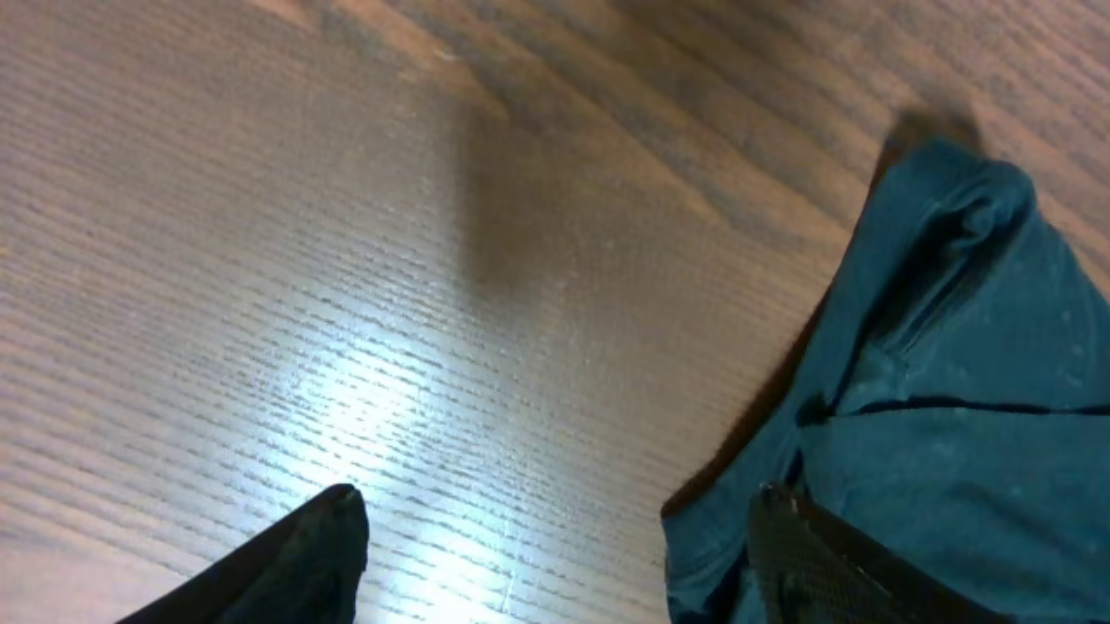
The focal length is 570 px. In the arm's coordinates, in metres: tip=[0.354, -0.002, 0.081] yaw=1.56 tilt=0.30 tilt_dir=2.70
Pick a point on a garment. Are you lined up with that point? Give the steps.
Garment: pixel (933, 432)
Going straight down, the gripper lands at: (519, 364)
Error right in the image ≈ 0.154 m
Error up in the image ≈ -0.029 m
Image right, in the arm's axes = (cos(yaw), sin(yaw)) = (cos(1.56), sin(1.56)) = (0.011, 1.000)
Image up, in the arm's axes = (-sin(yaw), cos(yaw)) = (-1.000, 0.011)
Move = error right * image right + error up * image up = 0.154 * (0.011, 1.000) + (-0.029) * (-1.000, 0.011) = (0.031, 0.154) m
Target = tip + move = (0.354, -0.002) + (0.031, 0.154) = (0.385, 0.152) m
Distance to move = sqrt(0.031^2 + 0.154^2) = 0.157 m
Lined up (within 0.02 m)? 0.157 >= 0.02, so no
